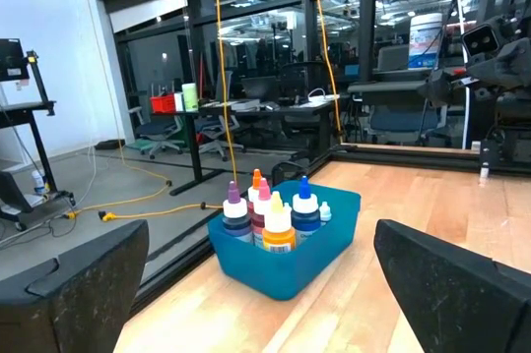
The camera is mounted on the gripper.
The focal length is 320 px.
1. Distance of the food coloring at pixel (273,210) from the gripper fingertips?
about 22.2 centimetres
